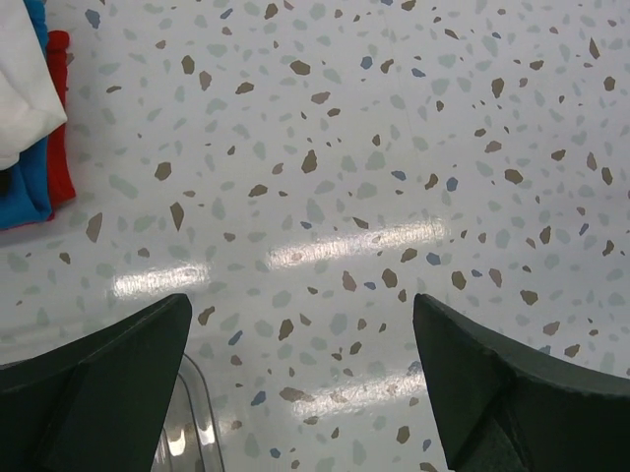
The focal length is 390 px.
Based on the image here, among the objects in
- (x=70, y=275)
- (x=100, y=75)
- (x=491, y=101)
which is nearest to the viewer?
(x=70, y=275)

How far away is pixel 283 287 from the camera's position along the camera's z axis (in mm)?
361

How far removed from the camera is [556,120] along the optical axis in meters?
0.424

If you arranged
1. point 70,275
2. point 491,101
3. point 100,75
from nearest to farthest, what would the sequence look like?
point 70,275
point 100,75
point 491,101

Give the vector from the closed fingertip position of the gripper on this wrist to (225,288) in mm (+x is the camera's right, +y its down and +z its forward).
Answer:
(-80, 21, 206)

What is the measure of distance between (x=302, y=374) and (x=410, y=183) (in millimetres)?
215

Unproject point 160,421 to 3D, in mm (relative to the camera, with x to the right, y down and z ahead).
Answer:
(-51, 58, 120)

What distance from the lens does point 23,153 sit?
29.8 cm

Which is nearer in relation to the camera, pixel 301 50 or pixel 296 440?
pixel 296 440

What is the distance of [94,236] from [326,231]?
8.42 inches

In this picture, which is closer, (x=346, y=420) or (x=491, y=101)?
(x=346, y=420)

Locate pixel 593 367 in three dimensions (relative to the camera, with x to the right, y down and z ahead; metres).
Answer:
(0.277, 0.131, 0.387)

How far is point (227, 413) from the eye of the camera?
0.338 m

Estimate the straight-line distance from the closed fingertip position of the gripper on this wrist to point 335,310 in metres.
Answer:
0.220

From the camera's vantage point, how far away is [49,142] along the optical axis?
1.082 ft

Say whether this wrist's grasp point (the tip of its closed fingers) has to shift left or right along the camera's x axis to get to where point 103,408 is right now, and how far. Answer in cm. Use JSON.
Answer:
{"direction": "left", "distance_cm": 4.2}

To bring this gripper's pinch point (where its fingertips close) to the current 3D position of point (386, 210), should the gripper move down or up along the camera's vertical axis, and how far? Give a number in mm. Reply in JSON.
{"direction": "up", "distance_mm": 53}

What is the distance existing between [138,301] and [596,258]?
464mm

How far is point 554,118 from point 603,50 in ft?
0.374

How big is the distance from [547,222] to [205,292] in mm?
357

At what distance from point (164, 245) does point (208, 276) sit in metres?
0.049

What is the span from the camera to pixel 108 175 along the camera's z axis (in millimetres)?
357

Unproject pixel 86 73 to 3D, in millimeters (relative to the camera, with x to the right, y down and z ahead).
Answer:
(-228, -161, 368)

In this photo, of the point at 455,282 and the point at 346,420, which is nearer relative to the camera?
the point at 346,420

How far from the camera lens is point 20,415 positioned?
0.063 meters

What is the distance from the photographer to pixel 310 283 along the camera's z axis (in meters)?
0.364

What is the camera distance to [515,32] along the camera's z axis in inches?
17.10
